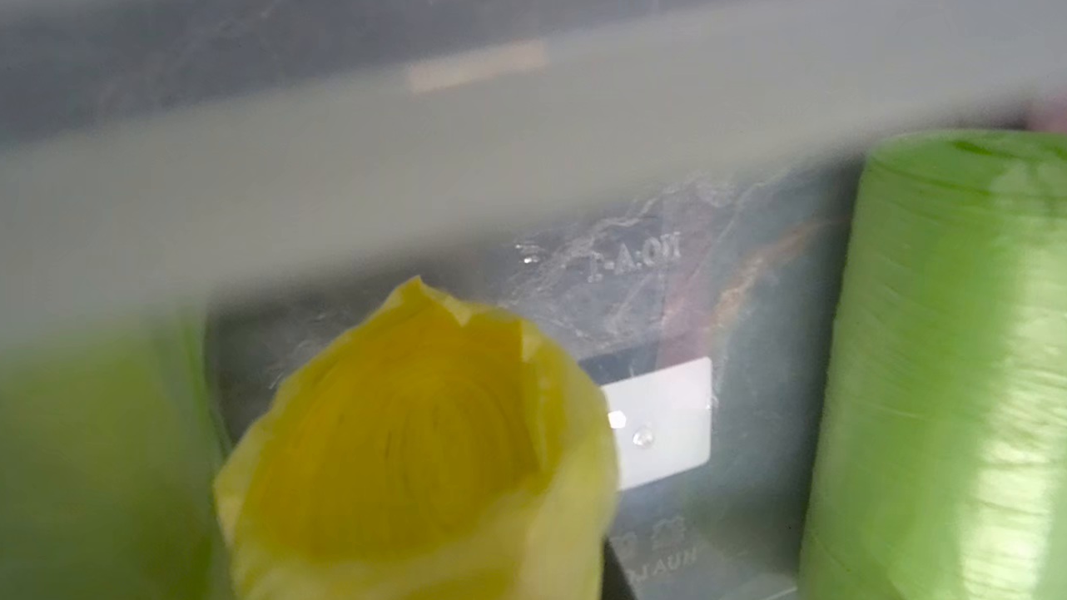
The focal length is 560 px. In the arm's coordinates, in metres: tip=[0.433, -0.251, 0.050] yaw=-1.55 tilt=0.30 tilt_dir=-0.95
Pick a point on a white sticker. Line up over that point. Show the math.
White sticker: pixel (661, 406)
Spot straight below the gripper: (428, 416)
Gap right in the image ≈ 0.058 m
Gap up in the image ≈ -0.004 m
Image right, in the arm's axes = (cos(yaw), sin(yaw)) = (cos(-1.55), sin(-1.55)) = (0.021, -1.000)
Image up, in the arm's axes = (-sin(yaw), cos(yaw)) = (1.000, 0.021)
Move = gap right · image right + gap up · image up = 0.058 · (0.021, -1.000) + (-0.004) · (1.000, 0.021) = (-0.003, -0.058) m
Goal = tip + move = (0.433, -0.251) + (-0.003, -0.058) = (0.430, -0.309) m
Length of the move = √((-0.003)² + (-0.058)²) = 0.058 m
Lined up already (within 0.02 m)? 0.058 ≥ 0.02, so no
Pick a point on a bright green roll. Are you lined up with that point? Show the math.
Bright green roll: pixel (1027, 250)
Spot straight below the gripper: (428, 416)
Gap right in the image ≈ 0.102 m
Gap up in the image ≈ 0.043 m
Image right, in the arm's axes = (cos(yaw), sin(yaw)) = (cos(-1.55), sin(-1.55)) = (0.021, -1.000)
Image up, in the arm's axes = (-sin(yaw), cos(yaw)) = (1.000, 0.021)
Move = gap right · image right + gap up · image up = 0.102 · (0.021, -1.000) + 0.043 · (1.000, 0.021) = (0.045, -0.101) m
Goal = tip + move = (0.433, -0.251) + (0.045, -0.101) = (0.478, -0.352) m
Length of the move = √(0.045² + (-0.101)²) = 0.111 m
Lined up (within 0.02 m)? 0.111 ≥ 0.02, so no
